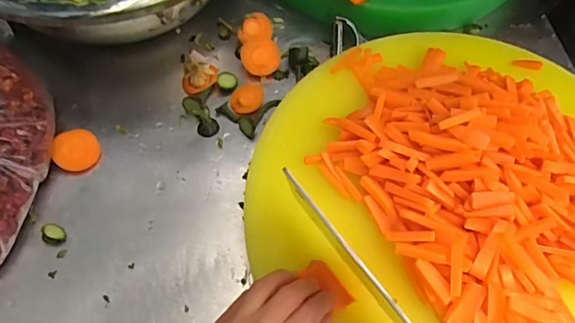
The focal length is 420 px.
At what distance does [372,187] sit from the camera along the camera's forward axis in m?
0.376

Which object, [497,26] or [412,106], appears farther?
[497,26]

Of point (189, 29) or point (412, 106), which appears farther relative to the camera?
point (189, 29)

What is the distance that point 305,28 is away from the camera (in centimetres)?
49.0

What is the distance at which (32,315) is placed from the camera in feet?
1.178

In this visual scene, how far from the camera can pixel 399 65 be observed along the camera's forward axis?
0.430 m

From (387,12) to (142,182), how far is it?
0.322 m

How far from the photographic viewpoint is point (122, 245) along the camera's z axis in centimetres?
38.9

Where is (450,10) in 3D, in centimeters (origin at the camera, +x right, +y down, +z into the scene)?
(18.7, -17.4, 48.5)

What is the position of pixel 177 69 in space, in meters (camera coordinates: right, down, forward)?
(-0.122, -0.102, 0.465)

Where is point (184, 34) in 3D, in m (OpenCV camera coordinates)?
(-0.117, -0.145, 0.482)

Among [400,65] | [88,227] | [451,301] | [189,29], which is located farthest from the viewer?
[189,29]

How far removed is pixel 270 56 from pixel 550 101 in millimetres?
284

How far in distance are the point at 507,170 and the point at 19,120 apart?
1.377 ft

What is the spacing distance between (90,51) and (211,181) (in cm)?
20.1

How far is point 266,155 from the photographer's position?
0.395m

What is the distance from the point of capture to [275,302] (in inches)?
11.73

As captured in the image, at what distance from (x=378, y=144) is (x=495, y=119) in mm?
99

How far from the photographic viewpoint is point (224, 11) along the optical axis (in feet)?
1.631

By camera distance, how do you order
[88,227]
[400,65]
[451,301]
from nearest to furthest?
[451,301], [88,227], [400,65]

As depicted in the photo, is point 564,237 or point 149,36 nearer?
point 564,237

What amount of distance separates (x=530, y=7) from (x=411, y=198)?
1.034 feet

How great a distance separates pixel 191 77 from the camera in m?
0.438
